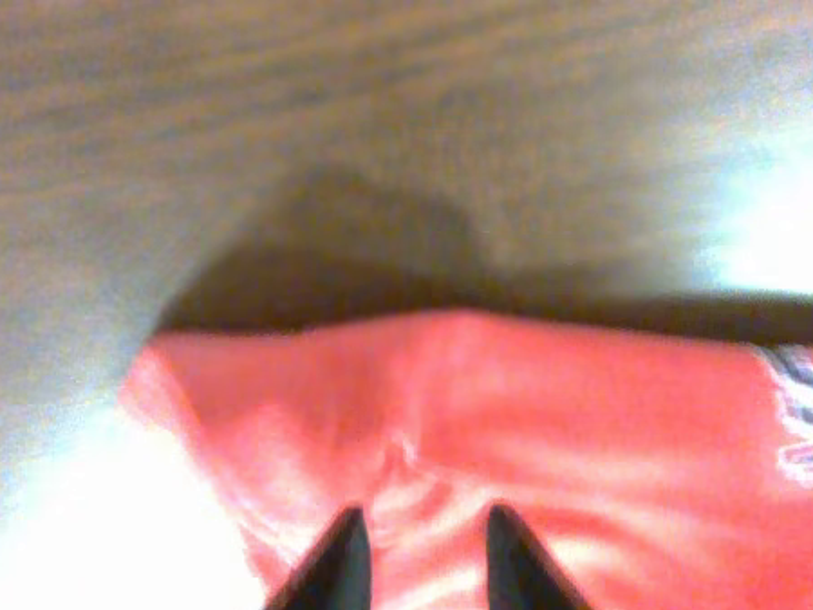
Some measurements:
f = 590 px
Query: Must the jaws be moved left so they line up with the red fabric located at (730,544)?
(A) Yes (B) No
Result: B
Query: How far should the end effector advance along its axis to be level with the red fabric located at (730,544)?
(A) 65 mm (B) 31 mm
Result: A
